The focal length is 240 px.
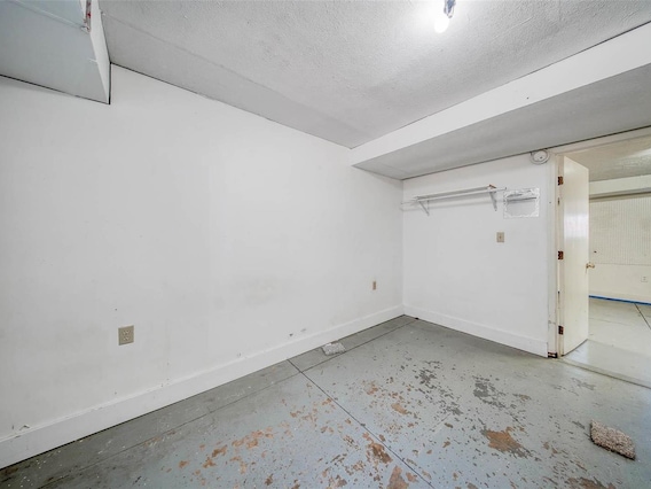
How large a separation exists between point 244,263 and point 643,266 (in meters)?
6.72

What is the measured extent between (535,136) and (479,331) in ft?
7.04

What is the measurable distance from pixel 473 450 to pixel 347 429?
73 centimetres

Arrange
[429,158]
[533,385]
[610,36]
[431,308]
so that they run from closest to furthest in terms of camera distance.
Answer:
[610,36] → [533,385] → [429,158] → [431,308]

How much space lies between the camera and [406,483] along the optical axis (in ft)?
3.76

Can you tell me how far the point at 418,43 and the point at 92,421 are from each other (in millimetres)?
2988

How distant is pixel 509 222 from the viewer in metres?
2.52

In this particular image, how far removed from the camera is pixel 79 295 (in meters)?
1.51

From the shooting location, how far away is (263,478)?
3.99ft

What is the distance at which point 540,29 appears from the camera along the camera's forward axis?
3.87ft

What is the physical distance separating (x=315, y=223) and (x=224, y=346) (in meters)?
1.44

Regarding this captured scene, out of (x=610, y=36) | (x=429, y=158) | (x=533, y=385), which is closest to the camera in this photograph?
(x=610, y=36)

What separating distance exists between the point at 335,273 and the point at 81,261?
2.06 m

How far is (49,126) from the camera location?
1430 mm

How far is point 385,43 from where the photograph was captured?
1.32 metres

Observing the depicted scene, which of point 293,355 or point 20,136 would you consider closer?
point 20,136

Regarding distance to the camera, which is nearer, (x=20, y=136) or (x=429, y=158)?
(x=20, y=136)

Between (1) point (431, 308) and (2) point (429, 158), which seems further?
(1) point (431, 308)

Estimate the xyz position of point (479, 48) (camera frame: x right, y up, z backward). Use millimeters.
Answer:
(902, 1136, -1325)

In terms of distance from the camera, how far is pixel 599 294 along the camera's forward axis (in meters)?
4.39

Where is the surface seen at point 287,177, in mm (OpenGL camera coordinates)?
(-368, 664, -2363)

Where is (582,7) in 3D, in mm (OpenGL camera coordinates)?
(1232, 1129, -1061)

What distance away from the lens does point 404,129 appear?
7.46 ft
